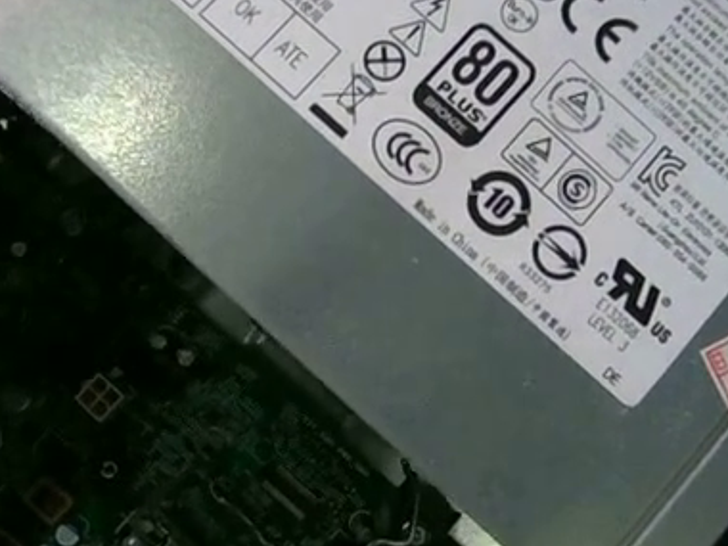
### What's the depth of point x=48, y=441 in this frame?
Around 211 millimetres

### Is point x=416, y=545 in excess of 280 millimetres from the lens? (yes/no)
No

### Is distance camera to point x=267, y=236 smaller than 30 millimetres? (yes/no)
No

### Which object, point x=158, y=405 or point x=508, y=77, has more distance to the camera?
Point x=158, y=405

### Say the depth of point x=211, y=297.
Around 223 millimetres

